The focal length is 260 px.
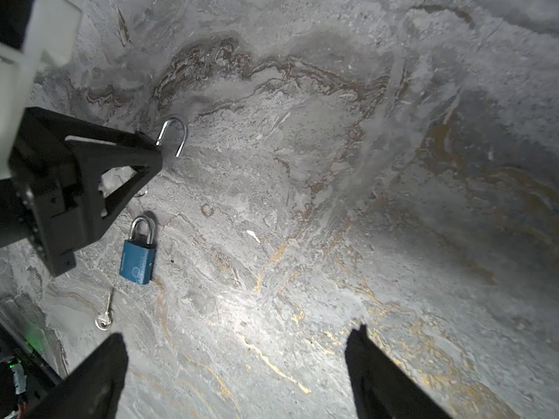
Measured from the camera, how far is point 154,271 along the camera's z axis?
25.1 centimetres

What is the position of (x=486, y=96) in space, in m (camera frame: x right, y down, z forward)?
(0.121, -0.064, 0.177)

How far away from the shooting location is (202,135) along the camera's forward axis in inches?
9.37

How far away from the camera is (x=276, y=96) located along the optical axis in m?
0.217

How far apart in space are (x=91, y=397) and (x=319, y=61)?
0.227 meters

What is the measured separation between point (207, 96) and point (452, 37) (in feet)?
0.609

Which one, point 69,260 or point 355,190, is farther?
point 355,190

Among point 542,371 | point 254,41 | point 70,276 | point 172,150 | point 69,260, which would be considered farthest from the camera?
point 70,276

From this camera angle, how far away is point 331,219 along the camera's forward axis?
201 millimetres

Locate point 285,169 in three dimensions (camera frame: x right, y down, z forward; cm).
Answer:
(0.3, -3.1, 21.2)

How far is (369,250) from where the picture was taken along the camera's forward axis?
19.3 centimetres

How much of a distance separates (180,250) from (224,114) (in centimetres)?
12.8

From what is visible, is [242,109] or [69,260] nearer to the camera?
[69,260]

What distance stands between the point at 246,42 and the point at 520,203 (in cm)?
22.1

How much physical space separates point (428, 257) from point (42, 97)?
50.0 cm

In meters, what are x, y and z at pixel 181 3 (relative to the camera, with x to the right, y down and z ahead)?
(-0.102, -0.202, 0.252)

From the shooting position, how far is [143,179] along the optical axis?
19.6 cm

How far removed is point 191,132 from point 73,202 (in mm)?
129

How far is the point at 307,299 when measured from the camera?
0.669ft

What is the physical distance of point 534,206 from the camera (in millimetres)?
169

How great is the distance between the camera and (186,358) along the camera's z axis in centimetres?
23.5

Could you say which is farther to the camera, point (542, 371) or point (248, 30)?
point (248, 30)

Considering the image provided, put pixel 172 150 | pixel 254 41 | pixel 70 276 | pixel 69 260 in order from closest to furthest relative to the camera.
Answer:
pixel 69 260 → pixel 254 41 → pixel 172 150 → pixel 70 276
